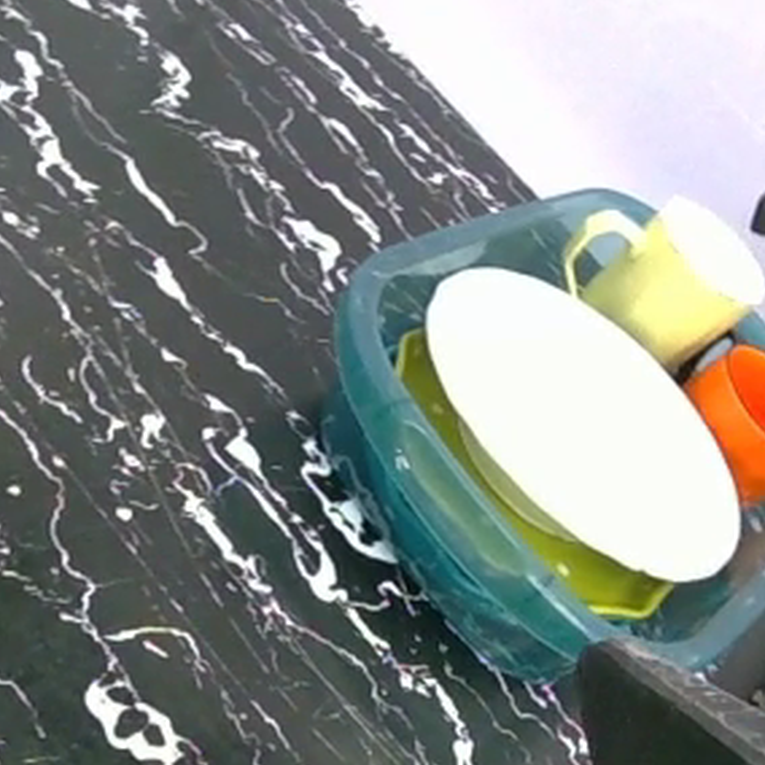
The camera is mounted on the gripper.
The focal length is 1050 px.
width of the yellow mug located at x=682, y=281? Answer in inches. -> 4.2
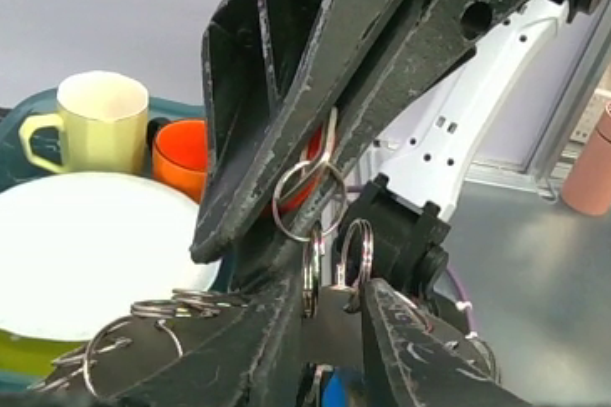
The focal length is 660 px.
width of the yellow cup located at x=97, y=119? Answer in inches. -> 4.1
